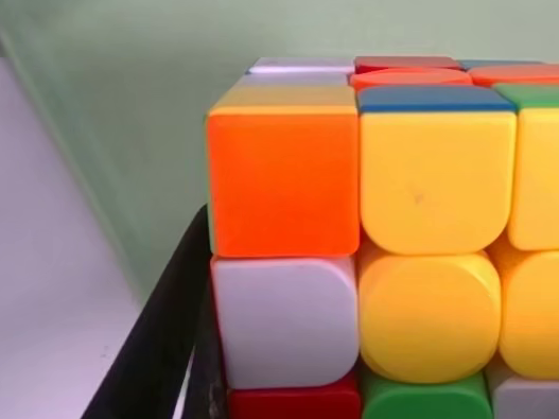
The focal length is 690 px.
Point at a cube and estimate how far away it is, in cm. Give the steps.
Location: (434, 279)
Edge pixels: (359, 317), (500, 318)
Apparent span = sqrt((500 - 359)^2 + (318 - 317)^2) = 141 px
True span: about 2.1 cm
Depth = focal length * true span / apparent span = 690 * 2.1 / 141 = 10.3 cm
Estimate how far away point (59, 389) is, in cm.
24.1
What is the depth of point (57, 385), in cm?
24.1
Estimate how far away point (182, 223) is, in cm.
23.5
